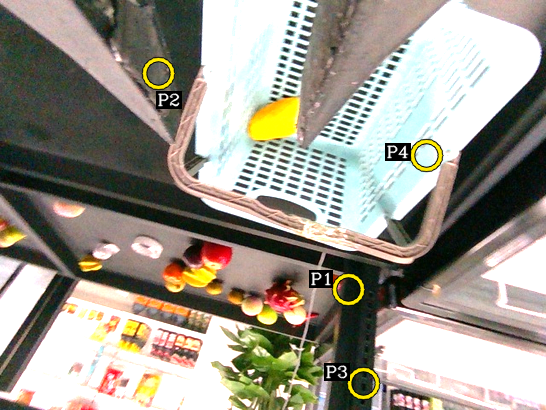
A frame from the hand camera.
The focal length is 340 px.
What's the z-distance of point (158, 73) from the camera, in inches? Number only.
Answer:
2.8
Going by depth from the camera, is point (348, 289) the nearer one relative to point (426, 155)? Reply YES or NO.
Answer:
NO
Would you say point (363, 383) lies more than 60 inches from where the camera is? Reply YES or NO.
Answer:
NO
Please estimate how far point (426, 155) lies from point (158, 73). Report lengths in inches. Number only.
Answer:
14.9
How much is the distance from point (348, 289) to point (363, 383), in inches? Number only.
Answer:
8.3
